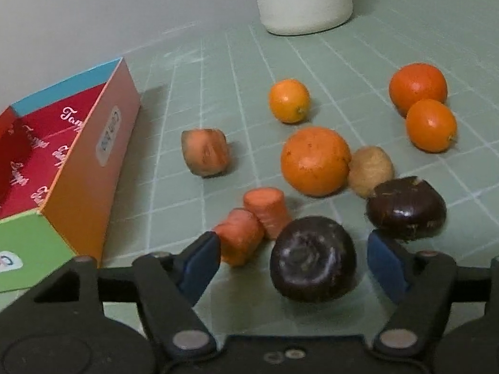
Q1. If an object at the centre and the open colourful box @ 83,184 were listed from right to left, would the open colourful box @ 83,184 be listed before or after the centre object?
Options: before | after
A1. after

Q2. If I pad the canvas so the tan fruit @ 370,169 ends up centred, which side needs no padding, right or left?
Options: left | right
A2. left

